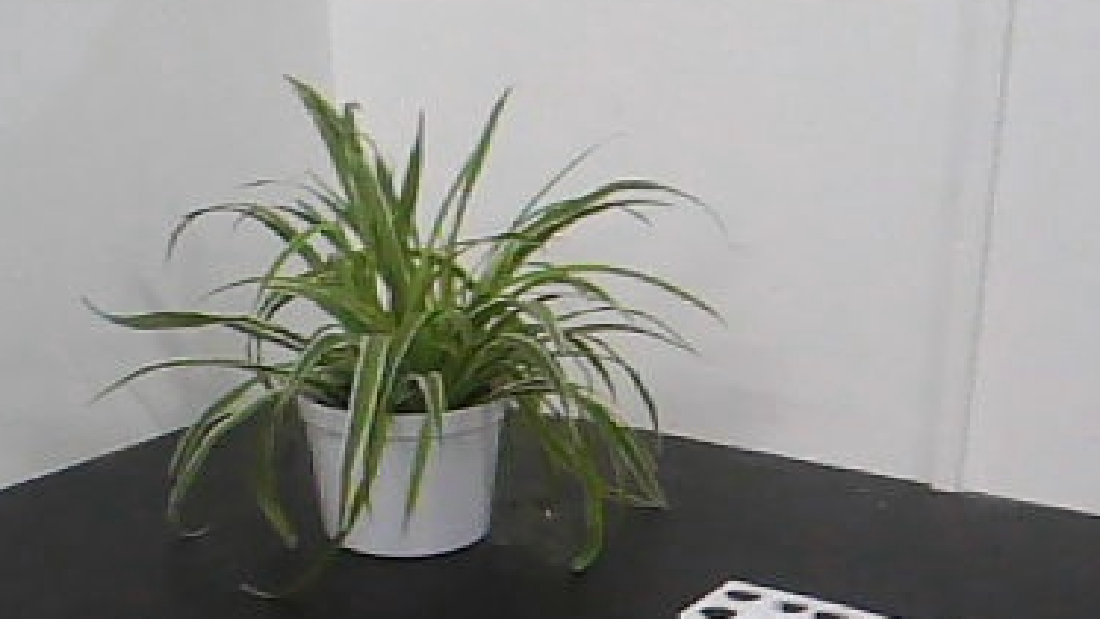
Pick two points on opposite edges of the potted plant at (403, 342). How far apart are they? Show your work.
True size ≈ 34.4 cm
Edges: (388, 551), (419, 122)
Size in the image = sqrt((419 - 388)^2 + (551 - 122)^2) = 430 px
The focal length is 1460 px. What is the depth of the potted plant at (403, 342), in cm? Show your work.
Depth = focal length * true size / size in the image = 1460 * 34.4 / 430 = 116.8 cm
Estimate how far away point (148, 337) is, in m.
1.427
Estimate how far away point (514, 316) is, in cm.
115.1
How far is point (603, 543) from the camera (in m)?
1.235
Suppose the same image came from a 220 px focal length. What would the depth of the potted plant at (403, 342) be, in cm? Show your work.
Depth = focal length * true size / size in the image = 220 * 34.4 / 430 = 17.6 cm
